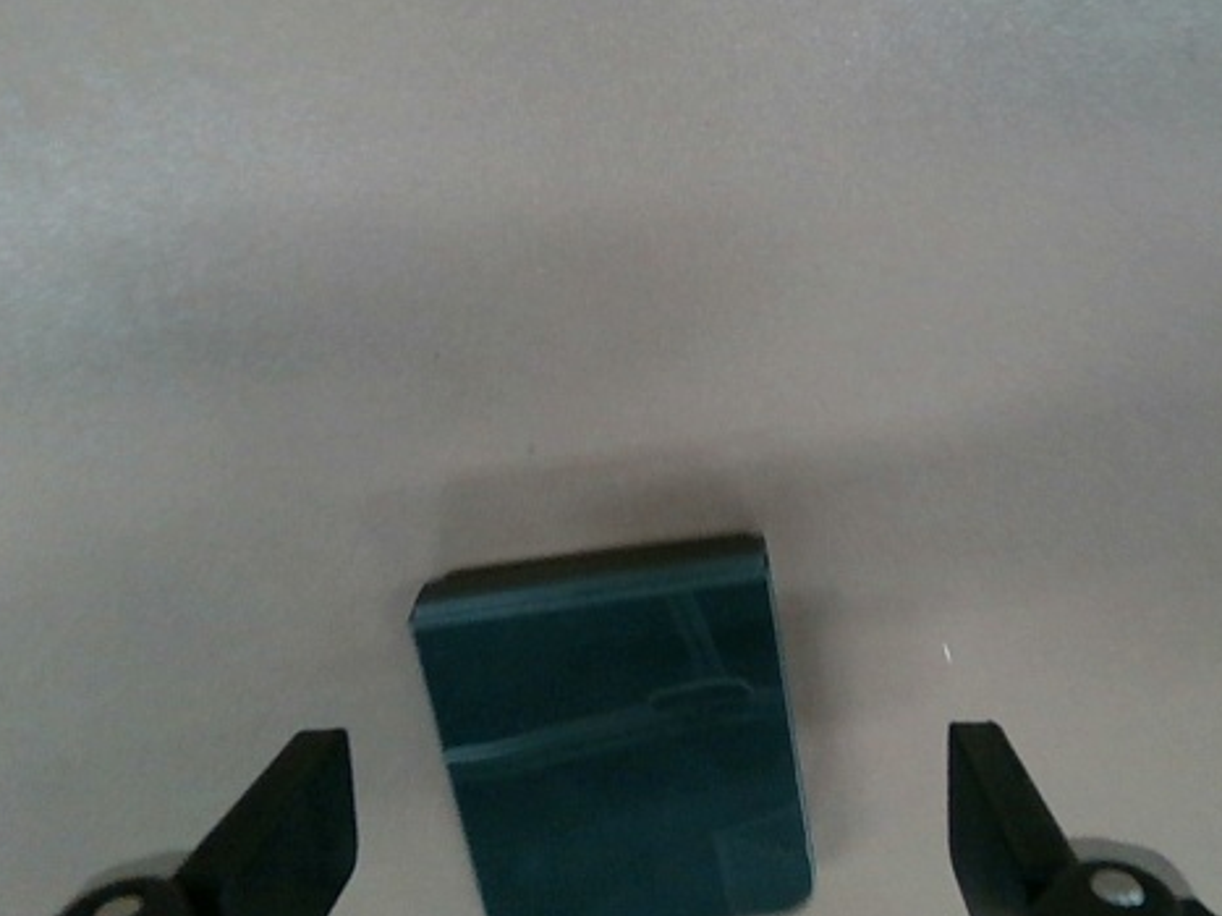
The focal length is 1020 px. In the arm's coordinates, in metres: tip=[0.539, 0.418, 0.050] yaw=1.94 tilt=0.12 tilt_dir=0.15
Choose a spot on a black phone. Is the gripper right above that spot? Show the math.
Black phone: pixel (613, 739)
Going straight down, the gripper lands at: (664, 645)
Error right in the image ~ -0.011 m
Error up in the image ~ -0.020 m
Image right, in the arm's axes = (cos(yaw), sin(yaw)) = (cos(1.94), sin(1.94)) = (-0.361, 0.933)
Image up, in the arm's axes = (-sin(yaw), cos(yaw)) = (-0.933, -0.361)
Move = error right * image right + error up * image up = -0.011 * (-0.361, 0.933) + (-0.020) * (-0.933, -0.361) = (0.023, -0.003) m
Goal = tip + move = (0.539, 0.418) + (0.023, -0.003) = (0.562, 0.415) m
Distance to move = sqrt(0.023**2 + (-0.003)**2) = 0.023 m
Lined up (within 0.02 m)? 0.023 >= 0.02, so no
